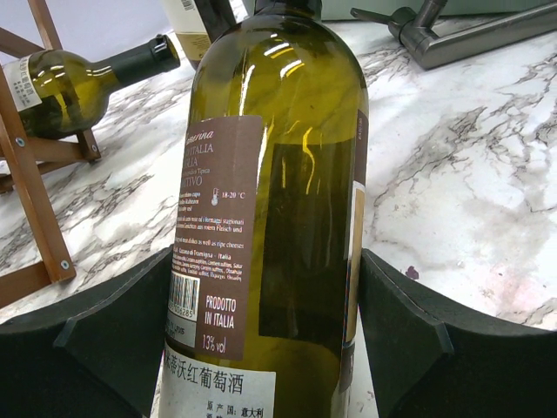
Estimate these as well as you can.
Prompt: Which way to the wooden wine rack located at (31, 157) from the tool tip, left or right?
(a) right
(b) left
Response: (b) left

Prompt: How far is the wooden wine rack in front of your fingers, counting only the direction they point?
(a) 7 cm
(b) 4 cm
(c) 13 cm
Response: (c) 13 cm

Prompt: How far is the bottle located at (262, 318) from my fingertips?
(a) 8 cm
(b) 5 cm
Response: (b) 5 cm

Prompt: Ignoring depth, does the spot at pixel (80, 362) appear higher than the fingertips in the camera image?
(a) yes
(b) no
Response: (b) no

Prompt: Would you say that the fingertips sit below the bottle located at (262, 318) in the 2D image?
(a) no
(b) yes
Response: (a) no

